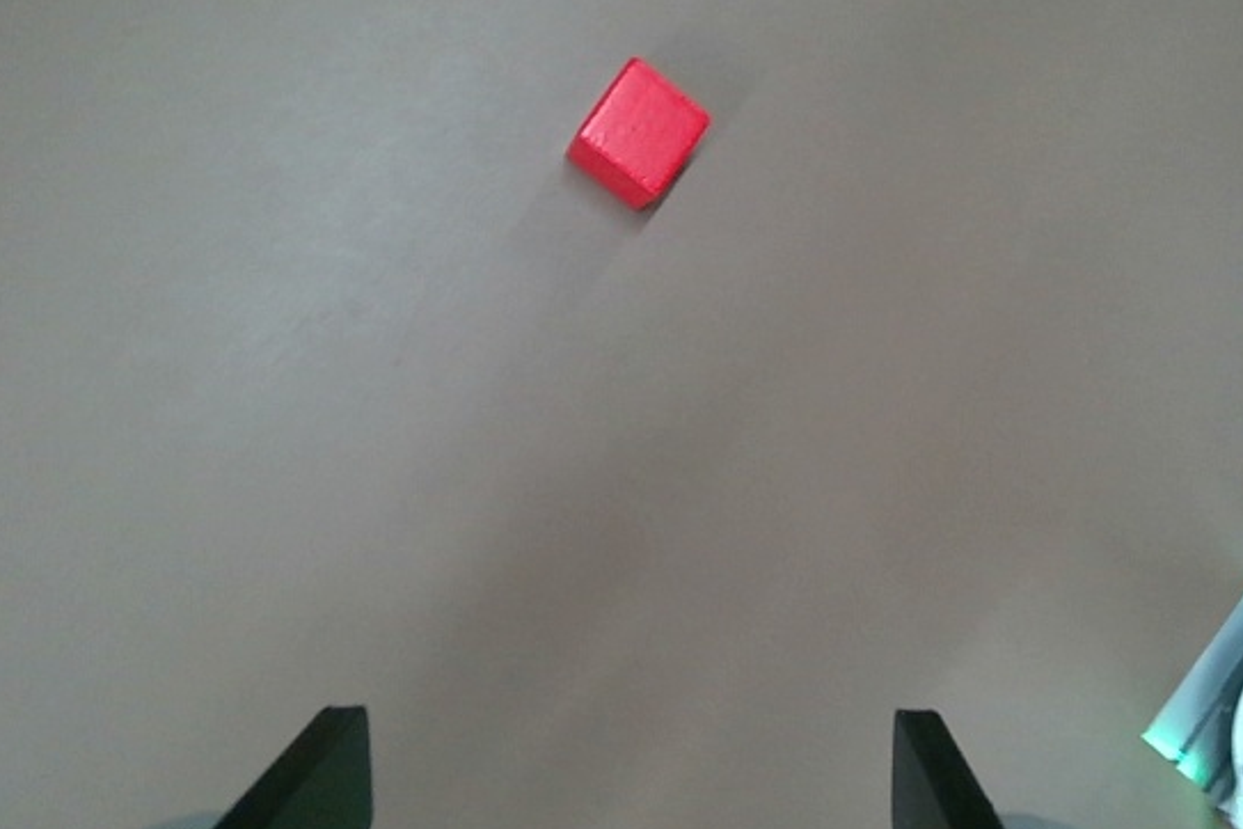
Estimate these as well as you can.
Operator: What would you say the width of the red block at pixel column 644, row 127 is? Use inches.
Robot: 2 inches
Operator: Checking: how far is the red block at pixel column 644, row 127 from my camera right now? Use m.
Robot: Close to 0.42 meters.
